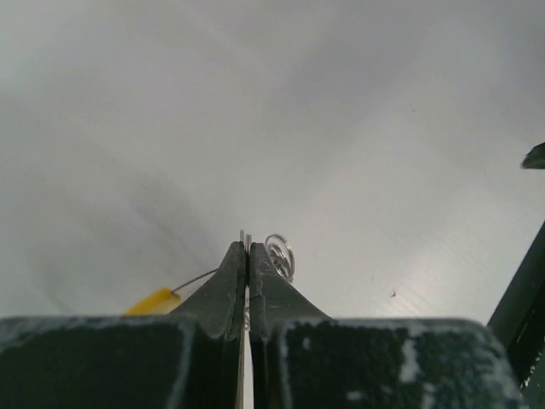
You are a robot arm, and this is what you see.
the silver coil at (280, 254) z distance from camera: 26.5 centimetres.
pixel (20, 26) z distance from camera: 27.9 centimetres.
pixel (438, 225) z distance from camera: 29.2 centimetres.
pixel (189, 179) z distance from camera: 26.9 centimetres.
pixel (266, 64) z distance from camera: 30.5 centimetres.
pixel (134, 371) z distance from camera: 3.0 centimetres.
